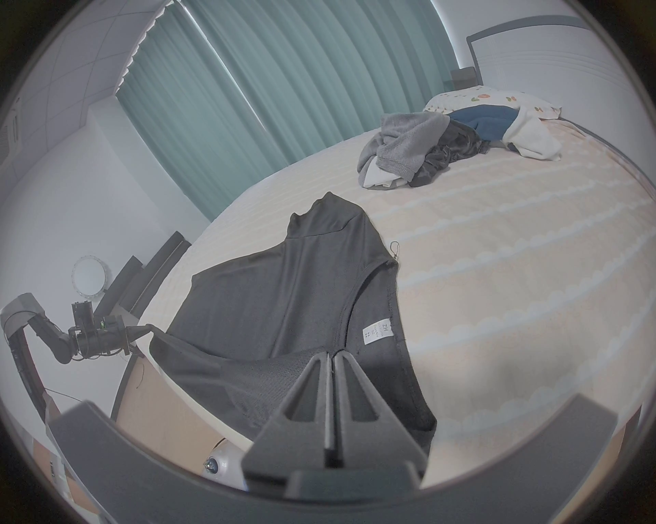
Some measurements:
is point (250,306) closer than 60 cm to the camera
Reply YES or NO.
YES.
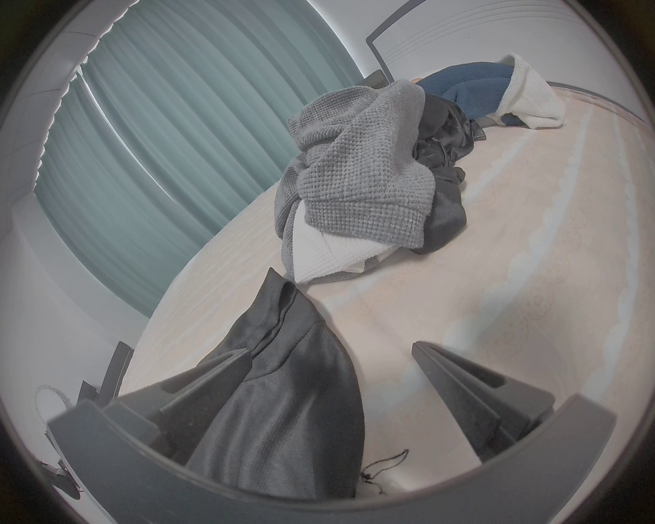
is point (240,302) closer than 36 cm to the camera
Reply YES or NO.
YES.
